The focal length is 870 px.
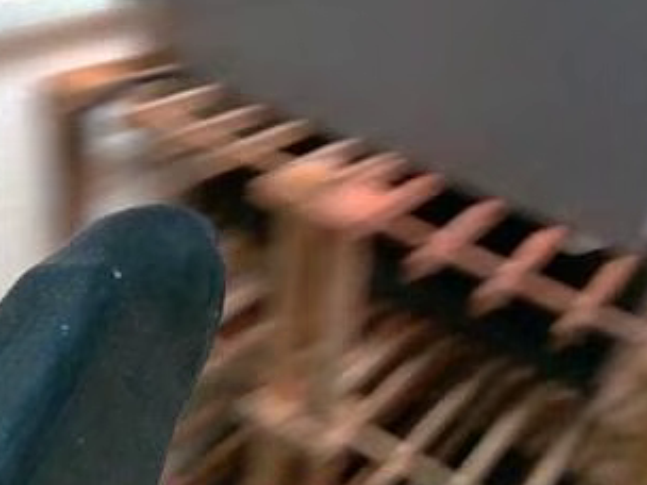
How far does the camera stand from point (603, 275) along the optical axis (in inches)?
20.73

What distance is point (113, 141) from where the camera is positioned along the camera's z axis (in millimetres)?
696

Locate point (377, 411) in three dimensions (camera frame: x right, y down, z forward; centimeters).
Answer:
(4.2, 12.7, 66.7)

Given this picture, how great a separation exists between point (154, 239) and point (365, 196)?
459 mm

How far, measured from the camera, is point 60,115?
2.169 ft

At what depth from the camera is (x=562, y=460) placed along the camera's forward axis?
61.7cm

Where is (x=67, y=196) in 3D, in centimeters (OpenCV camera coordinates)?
(-19.6, -3.6, 69.5)

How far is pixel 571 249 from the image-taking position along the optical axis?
556 millimetres

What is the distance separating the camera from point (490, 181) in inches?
22.37

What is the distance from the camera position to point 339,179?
0.558 metres

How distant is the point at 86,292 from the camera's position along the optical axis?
7.5 cm

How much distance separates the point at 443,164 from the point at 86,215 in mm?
294

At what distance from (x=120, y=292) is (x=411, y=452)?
0.606 meters

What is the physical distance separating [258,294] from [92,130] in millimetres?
177

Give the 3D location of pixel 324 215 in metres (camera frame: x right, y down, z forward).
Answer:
(0.002, -0.016, 0.546)

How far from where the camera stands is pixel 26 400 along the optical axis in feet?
0.214

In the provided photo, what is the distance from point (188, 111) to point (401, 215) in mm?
194
